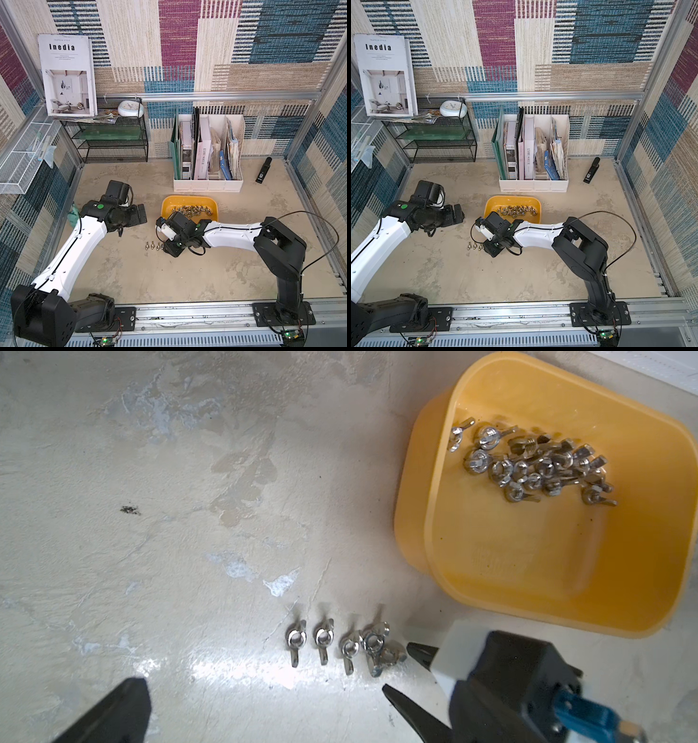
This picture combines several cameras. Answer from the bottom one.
**Question:** What's the range from the camera to the box located at x=519, y=562 (inches)?
**Answer:** About 11.7 inches.

**Question:** Tell me whether the box located at x=519, y=562 is left or right of the end effector.
**Answer:** Right.

